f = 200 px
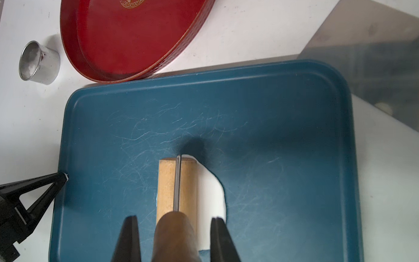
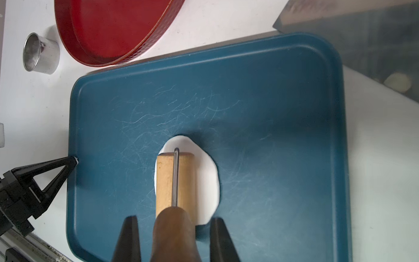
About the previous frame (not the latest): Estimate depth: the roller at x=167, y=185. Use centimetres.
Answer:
18.6
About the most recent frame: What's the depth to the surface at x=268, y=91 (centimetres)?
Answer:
20.0
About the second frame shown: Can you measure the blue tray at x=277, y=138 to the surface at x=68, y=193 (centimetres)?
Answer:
34.1
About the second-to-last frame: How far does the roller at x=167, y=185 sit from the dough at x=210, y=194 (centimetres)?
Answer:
5.1
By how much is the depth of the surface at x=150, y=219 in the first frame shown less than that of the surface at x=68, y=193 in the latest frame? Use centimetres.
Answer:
8.4
